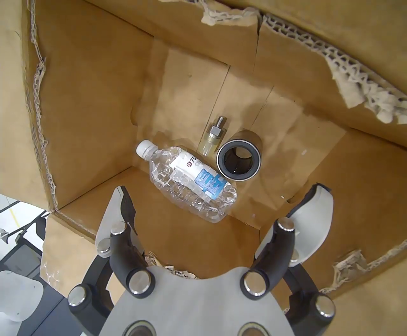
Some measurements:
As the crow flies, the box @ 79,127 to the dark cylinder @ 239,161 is 20.0 cm.
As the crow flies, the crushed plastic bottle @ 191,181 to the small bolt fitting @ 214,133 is 8.4 cm.
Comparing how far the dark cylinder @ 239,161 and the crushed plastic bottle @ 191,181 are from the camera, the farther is the crushed plastic bottle.
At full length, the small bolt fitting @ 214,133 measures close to 6.9 cm.
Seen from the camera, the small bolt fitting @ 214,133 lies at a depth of 22.6 cm.
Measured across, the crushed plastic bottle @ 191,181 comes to 8.3 cm.
